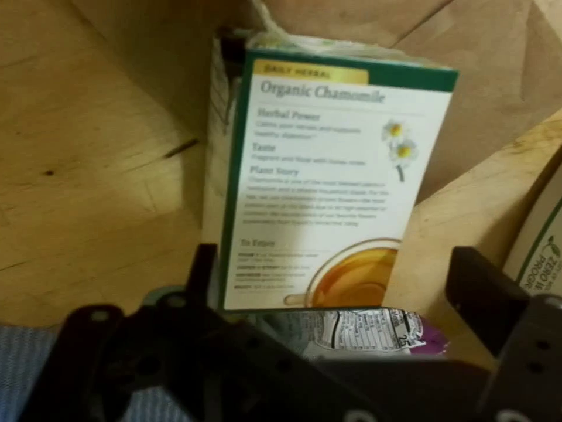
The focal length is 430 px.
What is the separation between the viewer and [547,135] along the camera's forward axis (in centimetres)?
27.3

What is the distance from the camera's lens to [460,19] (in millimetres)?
220

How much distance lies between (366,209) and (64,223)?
0.155m

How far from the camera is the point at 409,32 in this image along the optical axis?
217 millimetres

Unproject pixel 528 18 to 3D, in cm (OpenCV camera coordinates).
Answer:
(12.6, -9.8, 22.9)

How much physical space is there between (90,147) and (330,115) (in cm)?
12.3

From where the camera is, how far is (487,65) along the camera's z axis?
23.5 centimetres

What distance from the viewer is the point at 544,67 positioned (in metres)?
0.245

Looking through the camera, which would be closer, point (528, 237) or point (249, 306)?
point (249, 306)

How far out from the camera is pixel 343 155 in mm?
154

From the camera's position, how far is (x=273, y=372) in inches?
3.27

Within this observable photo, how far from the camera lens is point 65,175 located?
0.676 feet

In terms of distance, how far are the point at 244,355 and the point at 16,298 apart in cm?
20.3

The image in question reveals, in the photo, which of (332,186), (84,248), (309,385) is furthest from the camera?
(84,248)

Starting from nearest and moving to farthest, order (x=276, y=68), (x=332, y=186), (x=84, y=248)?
(x=276, y=68) < (x=332, y=186) < (x=84, y=248)

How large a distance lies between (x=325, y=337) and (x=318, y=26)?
174mm

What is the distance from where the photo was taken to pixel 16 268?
223 mm

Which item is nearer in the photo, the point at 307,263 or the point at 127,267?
the point at 307,263

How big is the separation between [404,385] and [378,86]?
0.313ft

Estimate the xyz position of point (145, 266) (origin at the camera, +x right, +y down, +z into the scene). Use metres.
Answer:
(-0.078, 0.032, 0.243)

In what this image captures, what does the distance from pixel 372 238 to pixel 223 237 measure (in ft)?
0.194

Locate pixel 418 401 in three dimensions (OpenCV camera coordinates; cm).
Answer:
(2.7, 3.7, 8.6)
